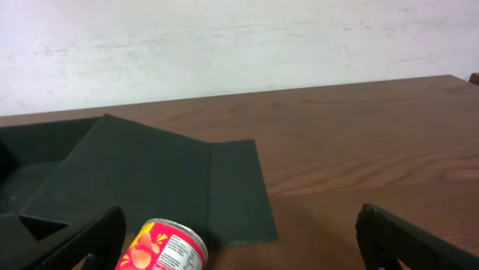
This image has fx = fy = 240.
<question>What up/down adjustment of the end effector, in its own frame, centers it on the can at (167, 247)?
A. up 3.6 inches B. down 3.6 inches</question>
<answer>B</answer>
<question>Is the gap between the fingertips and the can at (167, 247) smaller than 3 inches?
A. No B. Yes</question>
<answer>A</answer>
